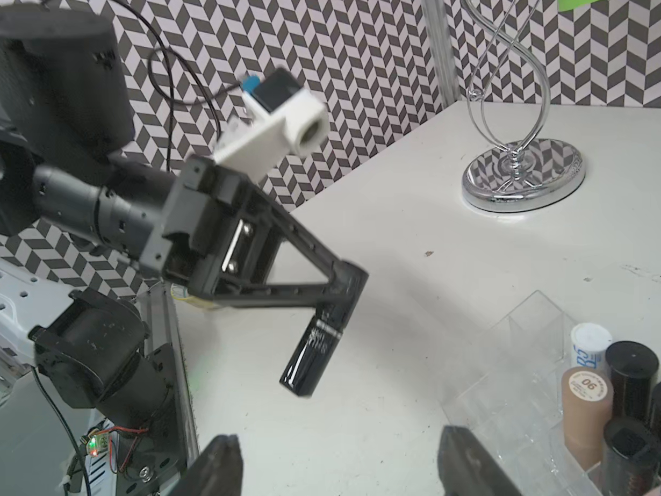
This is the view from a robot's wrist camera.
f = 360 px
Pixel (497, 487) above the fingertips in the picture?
Nope.
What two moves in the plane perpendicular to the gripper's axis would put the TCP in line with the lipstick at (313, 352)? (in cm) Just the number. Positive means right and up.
[-0.4, -5.1]
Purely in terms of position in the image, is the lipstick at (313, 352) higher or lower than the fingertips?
Higher.
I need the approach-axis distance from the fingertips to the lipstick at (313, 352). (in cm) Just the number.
8.6
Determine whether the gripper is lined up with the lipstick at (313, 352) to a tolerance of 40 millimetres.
Nope.
